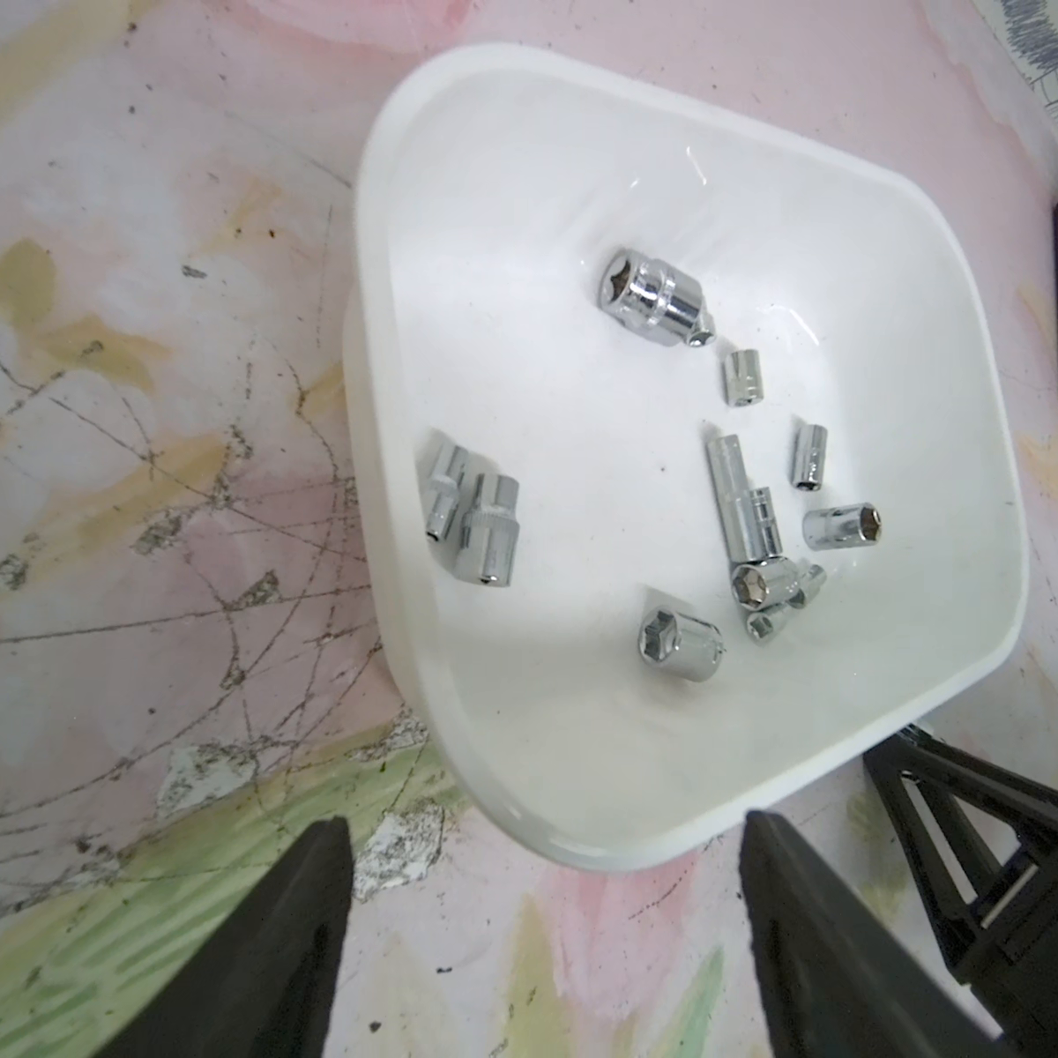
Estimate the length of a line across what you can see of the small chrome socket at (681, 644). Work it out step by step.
Physical size ≈ 3.0 cm
Opposite edges: (640, 630), (721, 659)
Size in the image = √((721 - 640)² + (659 - 630)²) = 86 px
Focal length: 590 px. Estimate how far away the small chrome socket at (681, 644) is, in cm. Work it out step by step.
Distance from the camera = focal length · physical size / size in the image = 590 · 3.0 / 86 = 20.6 cm
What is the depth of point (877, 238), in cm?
23.0
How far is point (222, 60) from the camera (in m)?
0.162
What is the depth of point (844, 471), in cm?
27.3
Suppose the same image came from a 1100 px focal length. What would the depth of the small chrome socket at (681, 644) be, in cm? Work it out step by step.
Distance from the camera = focal length · physical size / size in the image = 1100 · 3.0 / 86 = 38.4 cm
